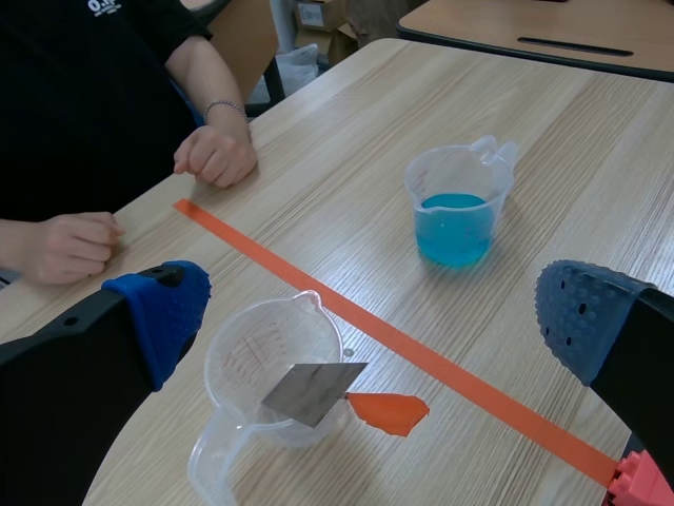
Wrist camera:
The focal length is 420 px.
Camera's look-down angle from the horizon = 47°
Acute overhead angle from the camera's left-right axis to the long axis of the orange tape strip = 41°
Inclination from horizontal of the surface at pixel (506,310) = 0°
